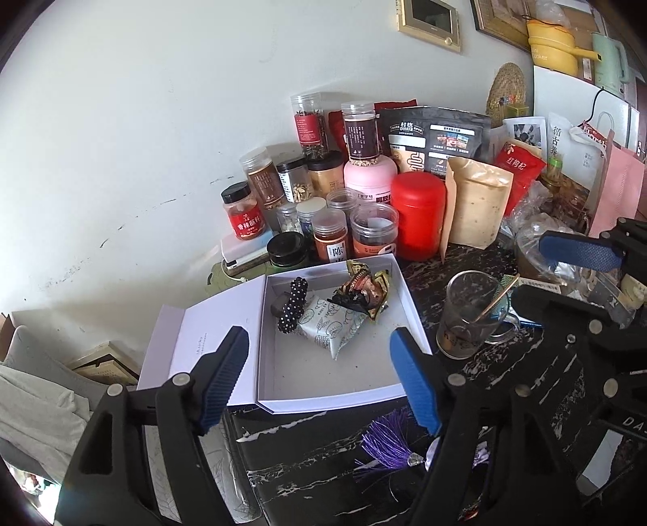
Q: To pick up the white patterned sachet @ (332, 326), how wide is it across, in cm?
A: ~8.6 cm.
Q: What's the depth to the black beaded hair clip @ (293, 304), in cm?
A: ~37.0 cm.
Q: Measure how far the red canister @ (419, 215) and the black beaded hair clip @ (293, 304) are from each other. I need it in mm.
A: ~254 mm.
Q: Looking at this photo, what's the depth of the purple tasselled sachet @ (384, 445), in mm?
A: ~242 mm.
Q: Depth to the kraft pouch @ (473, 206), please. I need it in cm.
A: ~38.5 cm.
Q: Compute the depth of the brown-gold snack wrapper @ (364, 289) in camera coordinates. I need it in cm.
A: ~37.1 cm.
